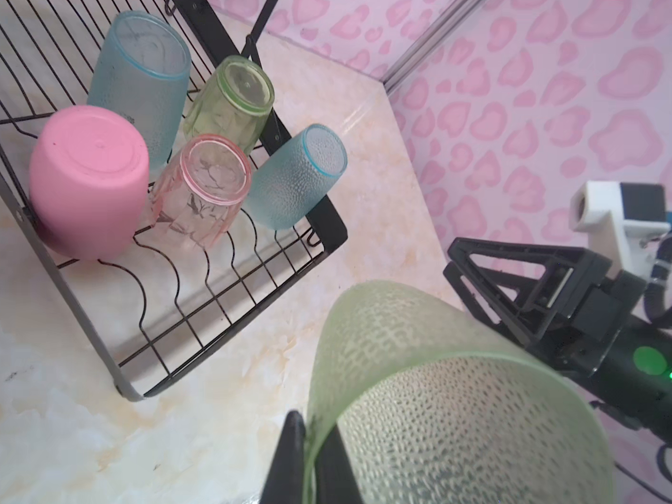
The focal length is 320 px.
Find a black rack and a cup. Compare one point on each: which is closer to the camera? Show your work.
Black rack: pixel (1, 29), depth ≈ 30.5 cm
Cup: pixel (89, 156), depth ≈ 20.1 cm
Comparison: 20.1 < 30.5
Closer: cup
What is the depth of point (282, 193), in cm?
34.7
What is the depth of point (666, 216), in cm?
21.9
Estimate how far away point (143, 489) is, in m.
0.262
